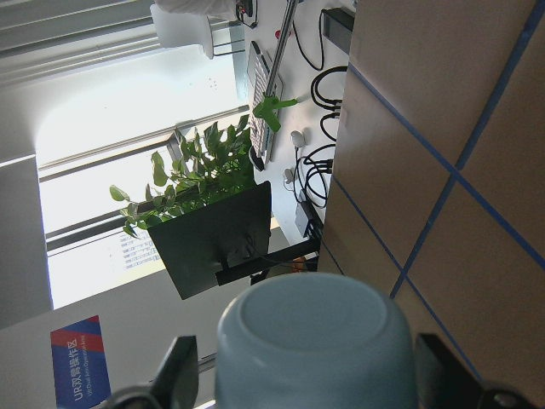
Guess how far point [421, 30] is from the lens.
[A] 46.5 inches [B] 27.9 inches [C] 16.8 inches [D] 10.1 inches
C
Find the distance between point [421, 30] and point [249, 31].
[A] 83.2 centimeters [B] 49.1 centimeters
A
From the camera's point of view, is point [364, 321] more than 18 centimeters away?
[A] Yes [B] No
B
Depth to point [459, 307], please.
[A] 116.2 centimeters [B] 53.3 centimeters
B
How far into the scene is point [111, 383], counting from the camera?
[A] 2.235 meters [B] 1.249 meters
A
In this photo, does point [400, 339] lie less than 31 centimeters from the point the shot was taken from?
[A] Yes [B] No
A
